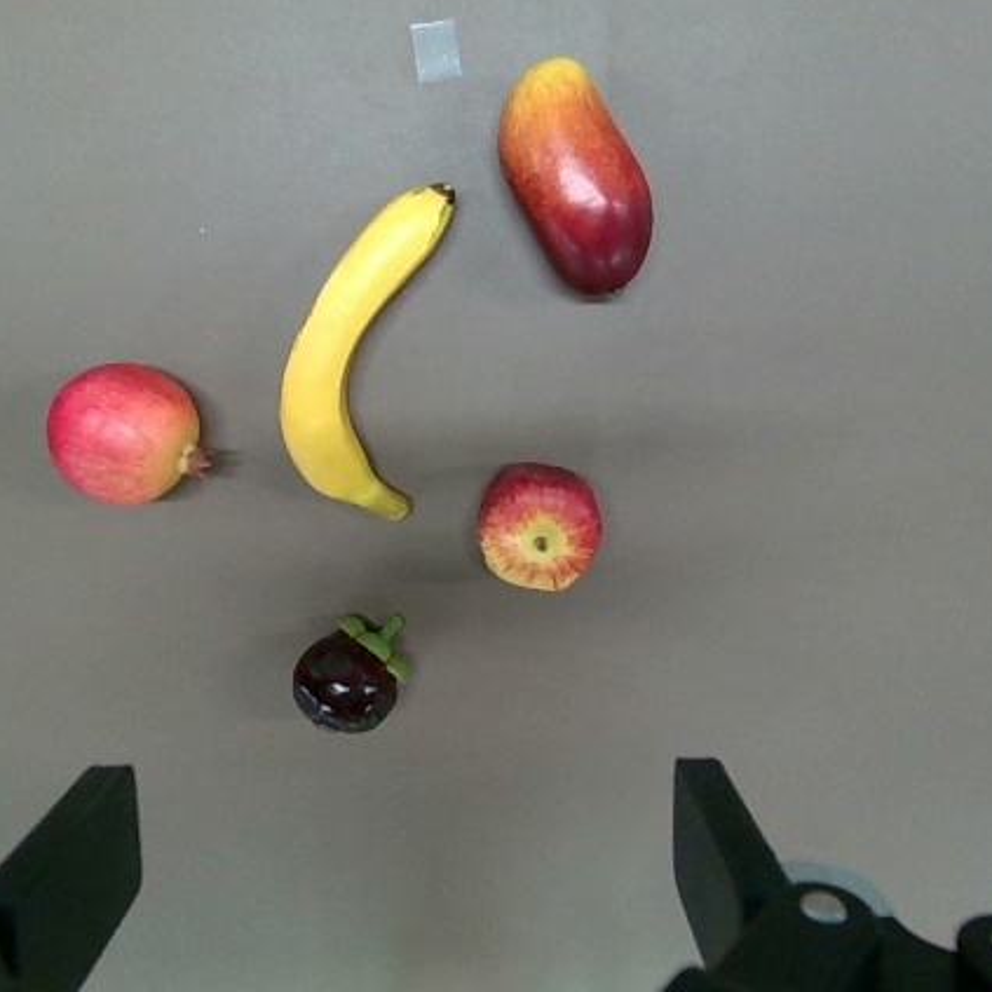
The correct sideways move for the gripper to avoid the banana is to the right.
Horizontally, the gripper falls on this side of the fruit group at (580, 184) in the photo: left
